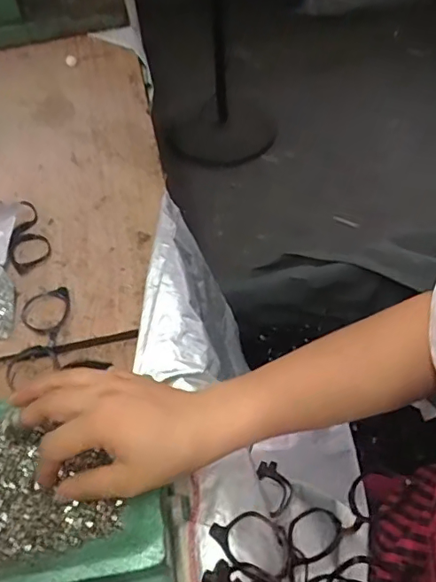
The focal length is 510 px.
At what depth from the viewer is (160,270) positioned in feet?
2.092

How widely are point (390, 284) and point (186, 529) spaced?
140.0cm

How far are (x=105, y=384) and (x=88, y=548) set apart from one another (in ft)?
0.389

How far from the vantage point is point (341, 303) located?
64.06 inches

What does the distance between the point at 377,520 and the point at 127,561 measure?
262 mm

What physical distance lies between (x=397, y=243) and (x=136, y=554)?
5.206 ft

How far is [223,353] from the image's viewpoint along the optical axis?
2.943 feet

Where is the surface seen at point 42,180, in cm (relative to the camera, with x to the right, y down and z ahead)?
(-31.8, -20.1, 91.9)

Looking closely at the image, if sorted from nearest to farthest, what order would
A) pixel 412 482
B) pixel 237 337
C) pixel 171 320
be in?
pixel 412 482, pixel 171 320, pixel 237 337

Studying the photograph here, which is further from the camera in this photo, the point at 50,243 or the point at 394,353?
the point at 50,243

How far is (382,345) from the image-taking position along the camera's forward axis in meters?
0.404

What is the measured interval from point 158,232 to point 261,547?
43.4cm

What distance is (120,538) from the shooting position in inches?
14.91

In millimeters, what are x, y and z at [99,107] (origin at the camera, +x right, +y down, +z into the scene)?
(-297, -461, 1271)

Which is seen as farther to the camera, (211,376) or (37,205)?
(37,205)

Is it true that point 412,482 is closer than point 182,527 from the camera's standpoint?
No

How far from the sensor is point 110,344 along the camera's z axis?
600 millimetres

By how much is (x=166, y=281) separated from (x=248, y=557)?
12.50 inches

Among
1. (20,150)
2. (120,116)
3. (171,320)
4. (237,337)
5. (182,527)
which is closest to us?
(182,527)

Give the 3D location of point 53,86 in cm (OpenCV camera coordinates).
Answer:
(-42.5, -52.9, 130.4)

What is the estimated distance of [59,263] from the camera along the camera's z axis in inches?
28.06

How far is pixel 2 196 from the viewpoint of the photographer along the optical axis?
877 millimetres

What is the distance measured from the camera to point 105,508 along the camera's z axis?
0.393 meters
